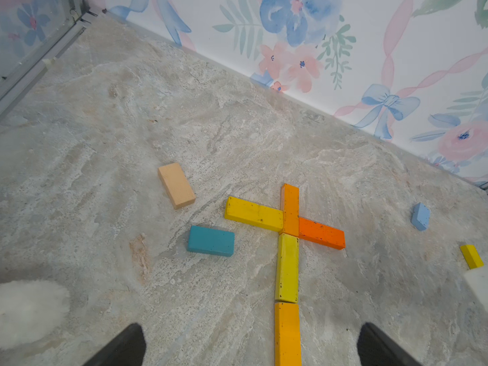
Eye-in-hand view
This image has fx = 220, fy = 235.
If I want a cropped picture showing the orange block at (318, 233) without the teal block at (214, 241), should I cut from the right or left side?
Left
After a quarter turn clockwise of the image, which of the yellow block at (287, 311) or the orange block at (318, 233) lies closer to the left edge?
The yellow block
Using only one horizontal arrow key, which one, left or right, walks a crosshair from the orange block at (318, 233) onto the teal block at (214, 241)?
Left
